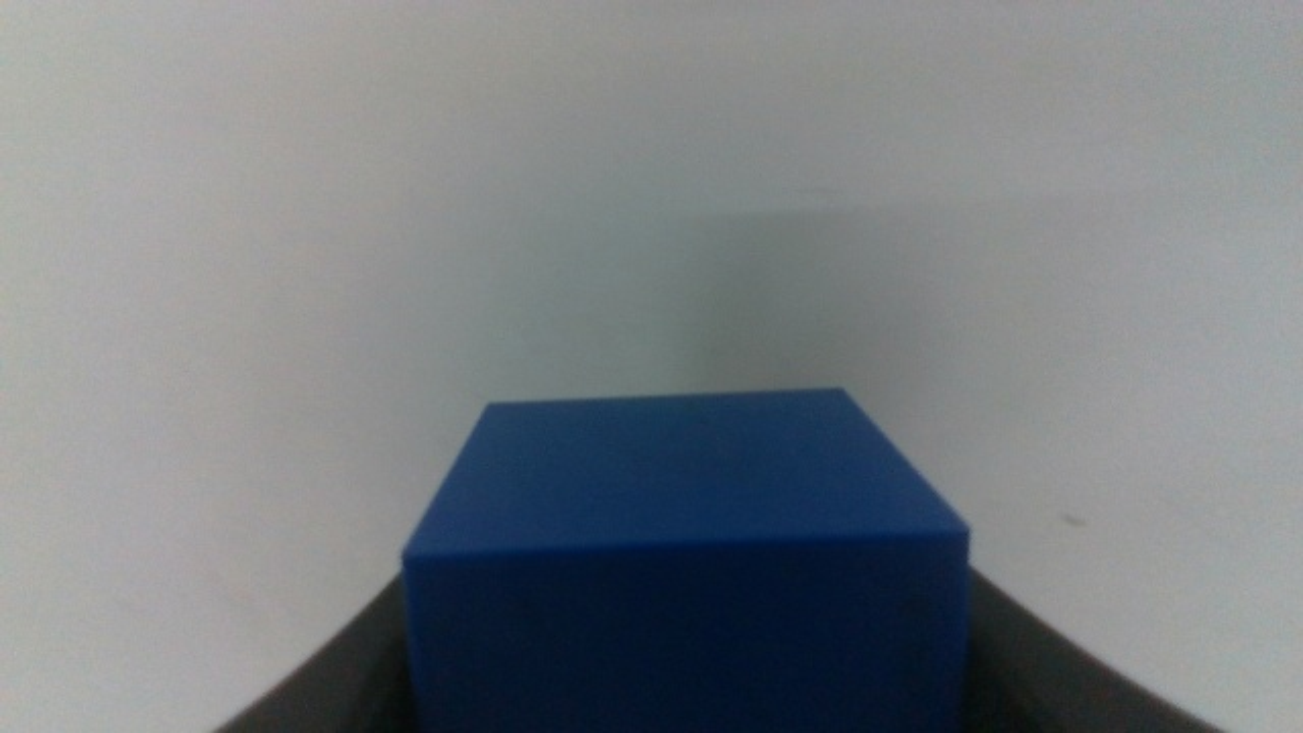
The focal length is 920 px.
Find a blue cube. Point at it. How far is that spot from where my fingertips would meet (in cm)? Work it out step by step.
Where the fingertips would meet: pixel (681, 607), depth ≈ 11.9 cm
Blue cube: pixel (685, 556), depth ≈ 9.1 cm
Ahead = object depth - fingertip depth = 9.1 - 11.9 = -2.8 cm
Right of the fingertips ≈ -0.1 cm
Down from the fingertips ≈ -1.2 cm
Distance = √(ahead² + right² + down²) = √((-2.8)² + (-0.1)² + (-1.2)²) = 3.0 cm
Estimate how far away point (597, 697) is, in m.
0.088
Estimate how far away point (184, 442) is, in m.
0.303
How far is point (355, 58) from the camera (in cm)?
31.1
